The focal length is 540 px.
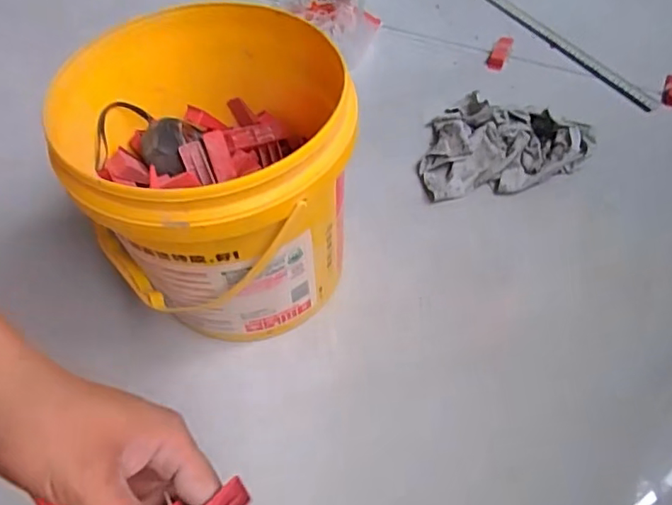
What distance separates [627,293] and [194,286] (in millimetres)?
448

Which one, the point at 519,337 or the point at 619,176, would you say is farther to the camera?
the point at 619,176

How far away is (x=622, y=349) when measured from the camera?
0.534m

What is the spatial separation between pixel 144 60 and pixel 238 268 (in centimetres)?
22.5

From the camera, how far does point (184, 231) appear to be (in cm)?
39.6

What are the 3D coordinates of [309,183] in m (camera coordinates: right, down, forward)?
(-0.020, -0.052, 0.412)

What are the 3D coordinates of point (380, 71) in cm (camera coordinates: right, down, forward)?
(7.2, -29.1, 88.0)

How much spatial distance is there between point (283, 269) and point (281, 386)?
0.463 feet

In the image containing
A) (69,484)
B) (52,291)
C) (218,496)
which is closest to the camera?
(69,484)

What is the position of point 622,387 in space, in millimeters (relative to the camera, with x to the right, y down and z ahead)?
(277, 130, 508)

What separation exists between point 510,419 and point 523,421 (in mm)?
12

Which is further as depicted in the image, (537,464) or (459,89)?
(459,89)

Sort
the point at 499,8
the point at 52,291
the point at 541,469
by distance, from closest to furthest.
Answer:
the point at 541,469, the point at 52,291, the point at 499,8

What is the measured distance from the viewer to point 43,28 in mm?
1127

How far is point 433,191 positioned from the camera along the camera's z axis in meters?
0.682

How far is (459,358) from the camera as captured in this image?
549 millimetres

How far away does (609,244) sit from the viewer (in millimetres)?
611

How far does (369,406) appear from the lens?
54.5cm

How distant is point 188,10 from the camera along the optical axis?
51.3 centimetres

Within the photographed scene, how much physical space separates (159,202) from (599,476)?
0.430 meters

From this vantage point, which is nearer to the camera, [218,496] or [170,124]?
[218,496]

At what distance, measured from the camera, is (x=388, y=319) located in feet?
1.900

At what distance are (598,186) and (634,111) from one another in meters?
0.177
